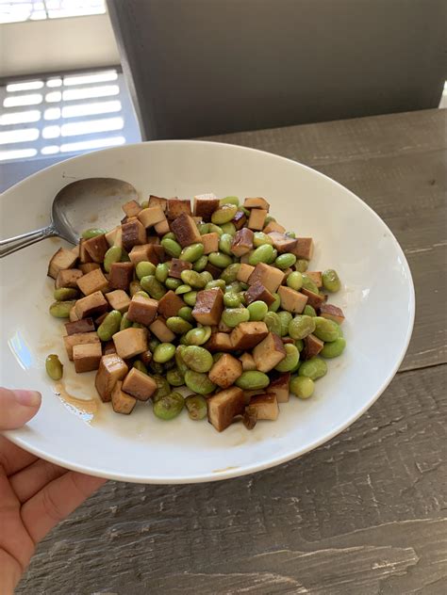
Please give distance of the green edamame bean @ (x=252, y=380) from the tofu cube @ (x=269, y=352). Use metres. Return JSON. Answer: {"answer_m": 0.017}
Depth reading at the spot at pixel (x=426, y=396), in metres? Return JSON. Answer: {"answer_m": 0.448}
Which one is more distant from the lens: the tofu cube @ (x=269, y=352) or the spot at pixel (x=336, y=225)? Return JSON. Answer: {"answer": "spot at pixel (x=336, y=225)"}
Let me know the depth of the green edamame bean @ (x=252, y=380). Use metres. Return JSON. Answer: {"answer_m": 0.404}
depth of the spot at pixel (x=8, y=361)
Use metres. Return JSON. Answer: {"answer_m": 0.411}
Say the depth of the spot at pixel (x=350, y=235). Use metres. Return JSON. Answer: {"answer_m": 0.471}
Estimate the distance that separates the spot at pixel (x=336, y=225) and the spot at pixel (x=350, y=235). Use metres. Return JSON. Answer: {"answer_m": 0.014}
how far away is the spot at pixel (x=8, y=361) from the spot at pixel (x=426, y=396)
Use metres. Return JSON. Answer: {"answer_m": 0.226}
